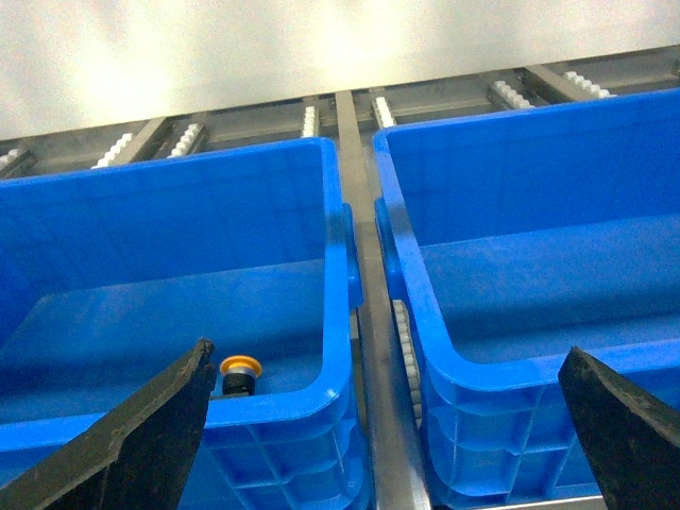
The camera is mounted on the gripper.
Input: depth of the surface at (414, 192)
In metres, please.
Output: approximately 0.486 m
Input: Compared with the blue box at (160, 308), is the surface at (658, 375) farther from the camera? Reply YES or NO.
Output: NO
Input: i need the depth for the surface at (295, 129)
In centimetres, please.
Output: approximately 102.6 cm
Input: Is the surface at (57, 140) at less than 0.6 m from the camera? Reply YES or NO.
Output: NO
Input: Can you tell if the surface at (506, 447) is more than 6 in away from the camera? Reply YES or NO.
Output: YES
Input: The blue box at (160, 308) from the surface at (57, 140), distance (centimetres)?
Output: approximately 81.8 cm
